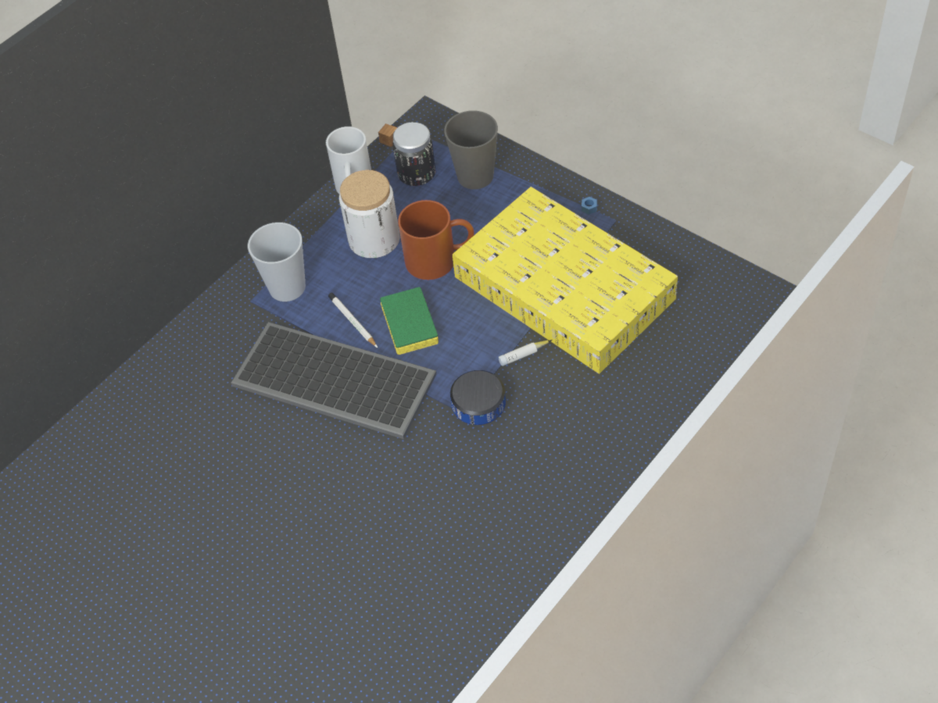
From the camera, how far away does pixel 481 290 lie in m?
2.22

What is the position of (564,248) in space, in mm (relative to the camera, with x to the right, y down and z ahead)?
(156, -168, 2198)

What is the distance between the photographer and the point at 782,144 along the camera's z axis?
11.036 feet

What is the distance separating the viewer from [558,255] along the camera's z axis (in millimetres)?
2191

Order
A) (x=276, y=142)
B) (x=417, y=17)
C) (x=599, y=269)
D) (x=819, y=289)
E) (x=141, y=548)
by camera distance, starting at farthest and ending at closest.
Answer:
(x=417, y=17) → (x=276, y=142) → (x=599, y=269) → (x=141, y=548) → (x=819, y=289)

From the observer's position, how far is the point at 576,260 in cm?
218.2

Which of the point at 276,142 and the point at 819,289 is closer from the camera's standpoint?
the point at 819,289

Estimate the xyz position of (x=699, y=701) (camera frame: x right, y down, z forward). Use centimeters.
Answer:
(43.1, 65.6, 252.1)

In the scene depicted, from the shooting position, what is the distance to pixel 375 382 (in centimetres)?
211.7

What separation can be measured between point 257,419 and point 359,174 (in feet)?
1.45

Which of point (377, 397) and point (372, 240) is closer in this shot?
point (377, 397)

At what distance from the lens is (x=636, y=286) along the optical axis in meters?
2.14

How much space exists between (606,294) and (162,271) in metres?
0.90

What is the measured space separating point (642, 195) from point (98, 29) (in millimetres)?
1547

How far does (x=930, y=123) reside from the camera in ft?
11.06

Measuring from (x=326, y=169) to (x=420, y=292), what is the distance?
0.70 metres

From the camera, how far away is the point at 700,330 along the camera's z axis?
2.16 meters

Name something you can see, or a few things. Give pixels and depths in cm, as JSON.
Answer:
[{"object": "pencil", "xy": [352, 319], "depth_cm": 220.6}, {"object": "jar", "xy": [413, 154], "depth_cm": 232.3}]
